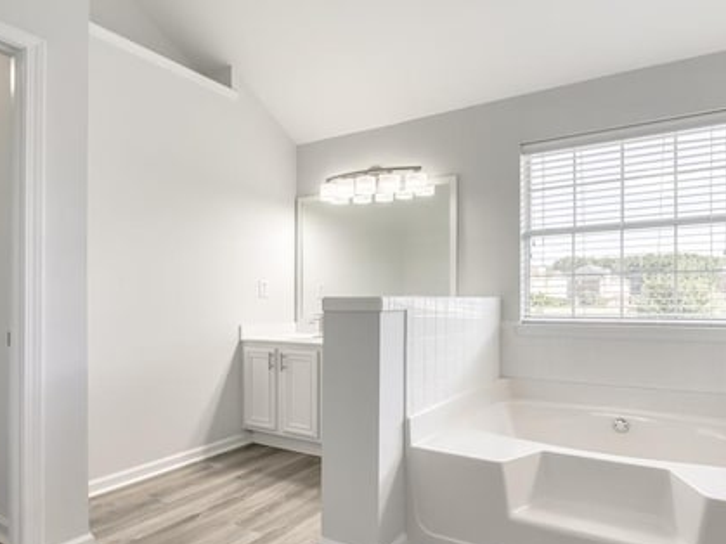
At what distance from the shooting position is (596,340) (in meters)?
2.58

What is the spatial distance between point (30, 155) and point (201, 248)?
4.49 ft

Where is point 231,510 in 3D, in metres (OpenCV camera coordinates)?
(-0.64, 1.18, 2.41)

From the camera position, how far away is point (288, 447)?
3351mm

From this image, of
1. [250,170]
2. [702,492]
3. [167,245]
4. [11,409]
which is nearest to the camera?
[702,492]

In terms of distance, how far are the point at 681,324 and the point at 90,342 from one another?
10.3 ft

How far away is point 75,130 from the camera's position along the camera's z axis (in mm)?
2117

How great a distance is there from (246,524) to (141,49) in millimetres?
2642

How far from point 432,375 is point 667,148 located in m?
1.80

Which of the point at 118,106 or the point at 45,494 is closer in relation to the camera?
the point at 45,494

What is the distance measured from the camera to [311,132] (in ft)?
12.7

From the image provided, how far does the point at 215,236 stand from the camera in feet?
11.1

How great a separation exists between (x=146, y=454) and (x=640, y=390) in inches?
111

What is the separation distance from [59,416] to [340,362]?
1107 millimetres

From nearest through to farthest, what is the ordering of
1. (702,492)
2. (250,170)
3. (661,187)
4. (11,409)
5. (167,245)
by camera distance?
(702,492) → (11,409) → (661,187) → (167,245) → (250,170)

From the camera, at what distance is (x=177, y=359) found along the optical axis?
10.2 ft

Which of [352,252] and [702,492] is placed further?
[352,252]

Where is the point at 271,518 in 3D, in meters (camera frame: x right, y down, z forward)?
(-0.43, 1.18, 2.29)

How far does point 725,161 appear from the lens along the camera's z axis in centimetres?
234

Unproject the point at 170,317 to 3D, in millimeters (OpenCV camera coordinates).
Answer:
(-1148, 289, 3087)

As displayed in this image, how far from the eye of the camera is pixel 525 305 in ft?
9.50

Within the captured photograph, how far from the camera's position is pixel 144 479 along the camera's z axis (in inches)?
113

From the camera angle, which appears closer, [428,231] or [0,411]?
[0,411]
